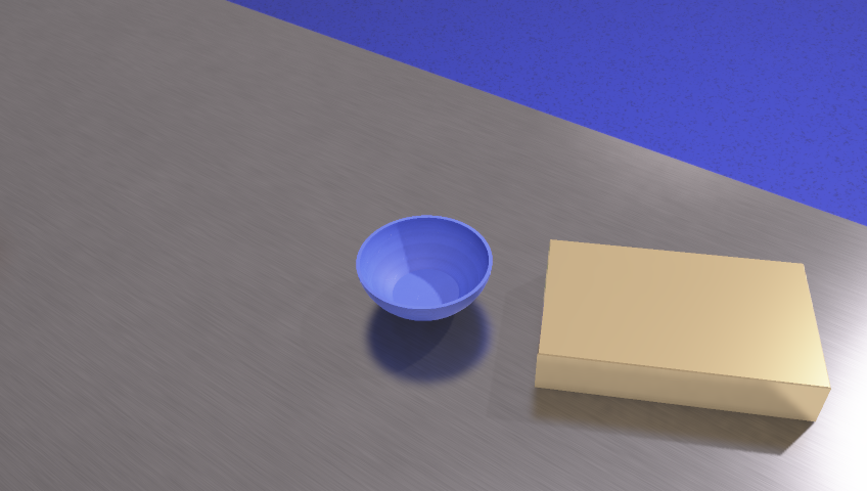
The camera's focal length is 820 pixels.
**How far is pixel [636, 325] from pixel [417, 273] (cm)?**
About 17.5 cm.

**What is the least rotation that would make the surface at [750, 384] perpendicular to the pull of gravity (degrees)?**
About 88°.

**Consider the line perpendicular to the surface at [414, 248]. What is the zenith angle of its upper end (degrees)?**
About 51°.

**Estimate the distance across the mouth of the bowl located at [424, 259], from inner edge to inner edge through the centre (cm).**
About 9.5 cm.

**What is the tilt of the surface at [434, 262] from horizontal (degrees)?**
About 42°.

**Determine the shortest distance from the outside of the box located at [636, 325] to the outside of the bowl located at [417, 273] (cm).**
About 4.0 cm.

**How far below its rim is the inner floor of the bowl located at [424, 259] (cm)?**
About 3.4 cm.

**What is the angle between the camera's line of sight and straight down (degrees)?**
About 48°.

